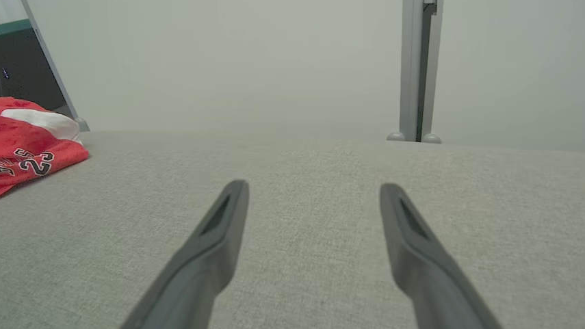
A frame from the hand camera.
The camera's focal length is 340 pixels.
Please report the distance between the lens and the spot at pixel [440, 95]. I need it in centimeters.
I'd say 62.5cm.
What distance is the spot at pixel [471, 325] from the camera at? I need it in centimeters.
The camera is 6.0cm from the spot at pixel [471, 325].
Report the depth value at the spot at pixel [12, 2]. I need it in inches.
That's 71.7in.
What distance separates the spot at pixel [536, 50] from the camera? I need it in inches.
The camera is 20.6in from the spot at pixel [536, 50].
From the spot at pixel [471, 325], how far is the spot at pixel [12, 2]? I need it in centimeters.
Approximately 248.4cm.
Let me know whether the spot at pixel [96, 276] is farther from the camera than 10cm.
Yes
